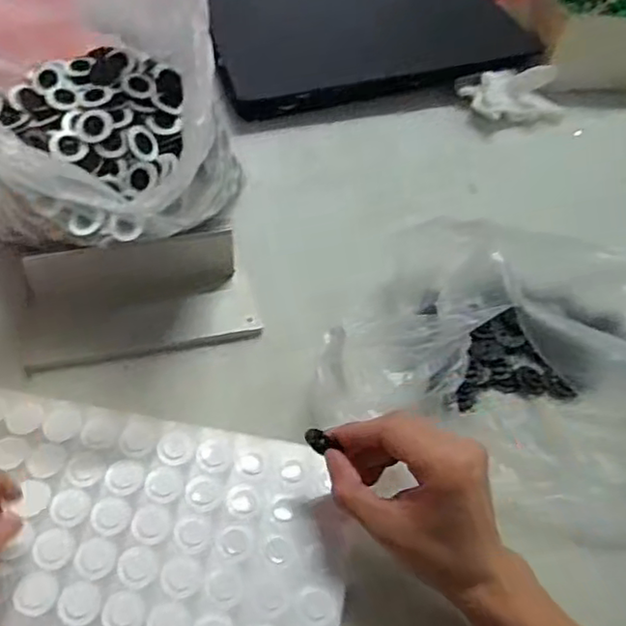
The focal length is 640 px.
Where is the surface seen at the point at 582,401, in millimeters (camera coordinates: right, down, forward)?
(205, 69, 507)

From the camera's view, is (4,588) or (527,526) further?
(527,526)

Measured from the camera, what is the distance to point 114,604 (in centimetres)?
37.7

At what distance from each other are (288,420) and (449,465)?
15.9 centimetres

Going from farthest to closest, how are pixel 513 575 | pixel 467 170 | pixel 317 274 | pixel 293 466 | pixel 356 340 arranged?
pixel 467 170 → pixel 317 274 → pixel 356 340 → pixel 293 466 → pixel 513 575

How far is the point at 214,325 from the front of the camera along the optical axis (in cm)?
54.8

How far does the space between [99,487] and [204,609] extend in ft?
0.359

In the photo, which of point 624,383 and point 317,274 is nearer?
point 624,383

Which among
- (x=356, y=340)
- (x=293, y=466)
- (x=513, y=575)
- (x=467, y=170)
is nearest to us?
(x=513, y=575)

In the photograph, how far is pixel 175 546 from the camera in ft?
1.326

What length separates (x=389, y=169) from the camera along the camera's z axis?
2.317 ft

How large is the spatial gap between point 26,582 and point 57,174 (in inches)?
9.89

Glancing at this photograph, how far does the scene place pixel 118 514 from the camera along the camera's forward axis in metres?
0.412

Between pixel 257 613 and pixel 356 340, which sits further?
pixel 356 340

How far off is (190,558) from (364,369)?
18.7cm

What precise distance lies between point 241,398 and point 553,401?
0.808 ft

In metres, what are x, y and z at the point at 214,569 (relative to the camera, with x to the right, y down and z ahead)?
(-0.064, 0.165, 0.399)

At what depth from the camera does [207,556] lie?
0.403 meters

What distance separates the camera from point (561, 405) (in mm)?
516

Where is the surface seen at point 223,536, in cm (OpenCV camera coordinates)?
(-6.0, 14.8, 41.2)

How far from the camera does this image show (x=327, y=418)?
0.482 meters

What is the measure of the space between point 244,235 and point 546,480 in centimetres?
33.4

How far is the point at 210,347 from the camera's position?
53.8 cm
